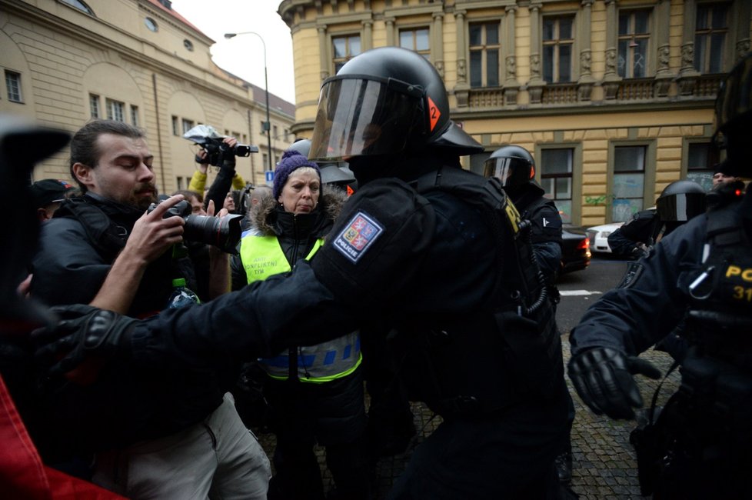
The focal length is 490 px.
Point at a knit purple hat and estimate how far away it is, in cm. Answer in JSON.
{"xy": [289, 168], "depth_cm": 196.8}
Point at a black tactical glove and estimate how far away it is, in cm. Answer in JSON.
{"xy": [82, 338], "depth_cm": 88.6}
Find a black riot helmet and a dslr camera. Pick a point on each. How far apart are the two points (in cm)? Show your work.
Black riot helmet: pixel (385, 108), depth ≈ 109.3 cm
Dslr camera: pixel (207, 227), depth ≈ 117.6 cm
Difference across the image ≈ 49.9 cm
Depth difference = 117.6 - 109.3 = 8.3 cm
Total distance = sqrt(difference across the image^2 + depth difference^2) = sqrt(49.9^2 + 8.3^2) = 50.6 cm
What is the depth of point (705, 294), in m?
1.014
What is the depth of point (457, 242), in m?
1.014
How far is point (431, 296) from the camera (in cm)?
102.5
